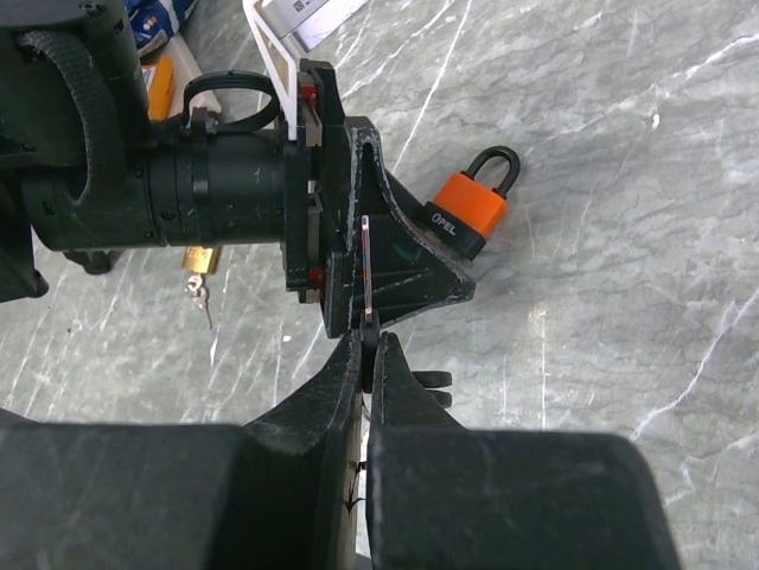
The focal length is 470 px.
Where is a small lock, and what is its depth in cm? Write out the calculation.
Pixel: (465, 213)
Edges: (455, 175), (502, 218)
Span in pixels = sqrt((502 - 455)**2 + (218 - 175)**2) = 64 px
Physical span ~ 4.2 cm
Distance = focal length * physical span / span in pixels = 470 * 4.2 / 64 = 30.8 cm
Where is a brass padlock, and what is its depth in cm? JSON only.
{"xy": [202, 260], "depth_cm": 43.7}
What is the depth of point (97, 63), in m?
0.15
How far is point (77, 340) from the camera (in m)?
0.54
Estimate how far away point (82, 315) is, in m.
0.55
